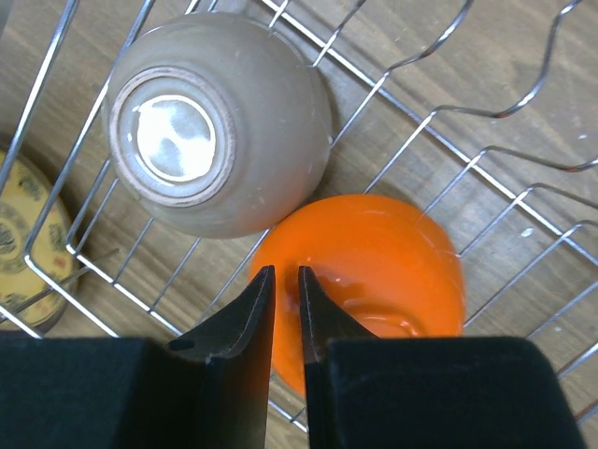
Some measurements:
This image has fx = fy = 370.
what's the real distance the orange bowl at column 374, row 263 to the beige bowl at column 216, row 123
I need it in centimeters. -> About 8.5 cm
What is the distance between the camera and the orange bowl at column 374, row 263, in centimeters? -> About 15.6 cm
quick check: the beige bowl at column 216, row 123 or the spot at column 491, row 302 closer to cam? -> The beige bowl at column 216, row 123
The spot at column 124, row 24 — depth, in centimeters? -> About 22.2 cm
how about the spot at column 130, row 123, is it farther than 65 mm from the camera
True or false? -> True
